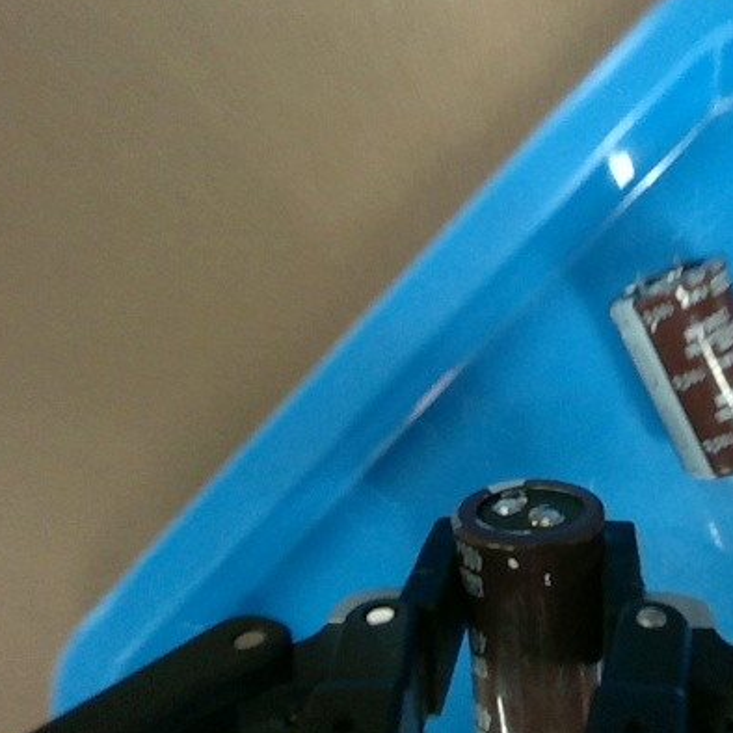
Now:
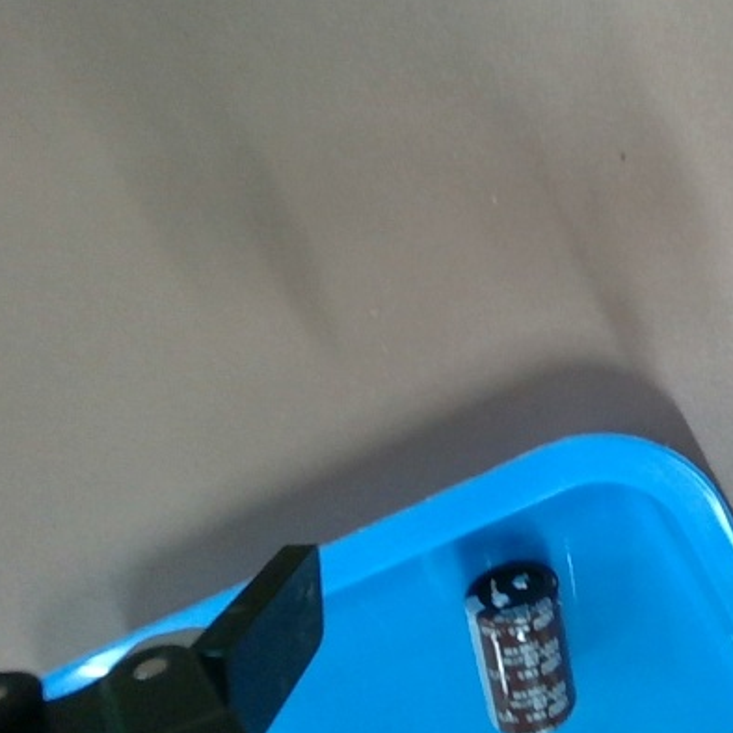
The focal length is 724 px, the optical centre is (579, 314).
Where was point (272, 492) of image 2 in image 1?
[324, 297]
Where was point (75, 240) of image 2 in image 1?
[5, 42]
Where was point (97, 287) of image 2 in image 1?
[47, 95]
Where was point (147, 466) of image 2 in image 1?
[162, 319]
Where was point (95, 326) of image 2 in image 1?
[56, 148]
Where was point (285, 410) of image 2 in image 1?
[312, 176]
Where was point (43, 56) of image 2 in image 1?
out of view
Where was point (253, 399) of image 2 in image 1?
[270, 175]
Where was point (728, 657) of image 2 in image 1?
out of view
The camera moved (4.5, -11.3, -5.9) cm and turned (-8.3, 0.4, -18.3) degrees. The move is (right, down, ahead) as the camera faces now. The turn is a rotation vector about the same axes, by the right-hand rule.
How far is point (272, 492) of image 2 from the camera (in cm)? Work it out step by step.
Match in image 1: (324, 297)
Lens distortion: small
Without the rotation = (324, 297) rotated by (8.3, -0.4, 18.3) degrees = (348, 110)
Disparity in y = 110 - 492 = -382 px
Pixels from centre = 110 - 314 = -204 px
Depth = (focal length × move down - pixels from centre × move ahead) / disparity = (724 × (-11.3) - (-204) × (-5.9)) / (-382) = (-8181.2 - 1203.6) / (-382) = -9384.8 / (-382) = 24.6 cm
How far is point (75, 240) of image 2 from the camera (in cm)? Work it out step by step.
Match in image 1: (5, 42)
Lens distortion: small
Without the rotation = (5, 42) rotated by (8.3, -0.4, 18.3) degrees = (88, -276)
Disparity in y = -276 - 240 = -516 px
Pixels from centre = -276 - 314 = -590 px
Depth = (focal length × move down - pixels from centre × move ahead) / disparity = (724 × (-11.3) - (-590) × (-5.9)) / (-516) = (-8181.2 - 3481) / (-516) = -11662.2 / (-516) = 22.6 cm
